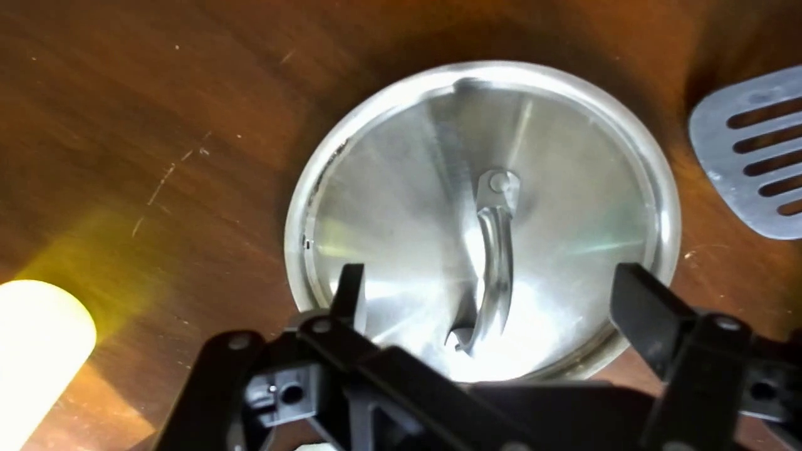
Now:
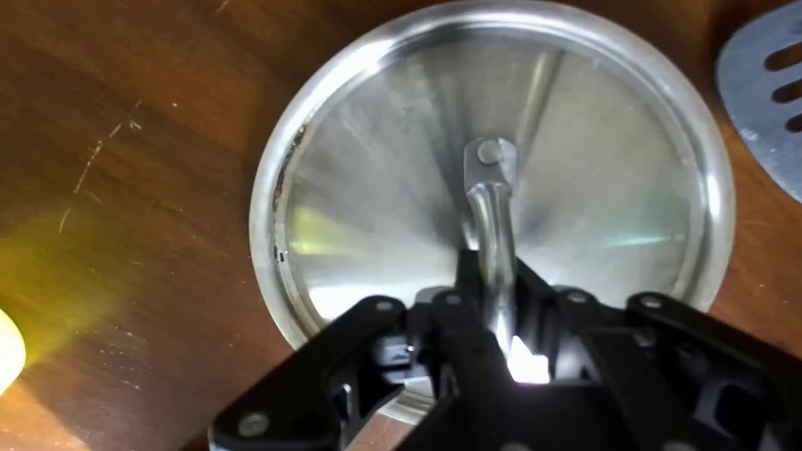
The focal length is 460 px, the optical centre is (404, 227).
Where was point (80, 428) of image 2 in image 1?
[137, 401]
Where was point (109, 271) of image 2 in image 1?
[173, 270]
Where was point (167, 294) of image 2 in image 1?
[221, 290]
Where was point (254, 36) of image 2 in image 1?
[309, 84]
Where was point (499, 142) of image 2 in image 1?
[507, 175]
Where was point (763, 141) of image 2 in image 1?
[725, 181]
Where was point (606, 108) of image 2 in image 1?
[598, 153]
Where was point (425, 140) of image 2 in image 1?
[448, 173]
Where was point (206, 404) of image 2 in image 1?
hidden
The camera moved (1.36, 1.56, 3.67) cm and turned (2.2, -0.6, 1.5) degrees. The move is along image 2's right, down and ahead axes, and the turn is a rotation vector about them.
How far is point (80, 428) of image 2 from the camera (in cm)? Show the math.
Same point in image 1: (137, 401)
Lens distortion: small
With the camera's turn undone = (137, 401) rotated by (-2.2, 0.6, -1.5) degrees = (144, 427)
Disparity in x = 144 - 80 = 64 px
Pixels from centre = 144 - 404 = -260 px
Depth = (focal length * move right - pixels from centre * move ahead) / disparity = (460 * 1.36 - (-260) * 3.67) / 64 = (625.6 - (-954.2)) / 64 = 1579.8 / 64 = 24.7 cm
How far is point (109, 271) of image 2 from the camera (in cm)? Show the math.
Same point in image 1: (173, 270)
Lens distortion: small
With the camera's turn undone = (173, 270) rotated by (-2.2, 0.6, -1.5) degrees = (179, 294)
Disparity in x = 179 - 109 = 70 px
Pixels from centre = 179 - 404 = -225 px
Depth = (focal length * move right - pixels from centre * move ahead) / disparity = (460 * 1.36 - (-225) * 3.67) / 70 = (625.6 - (-825.75)) / 70 = 1451.35 / 70 = 20.7 cm
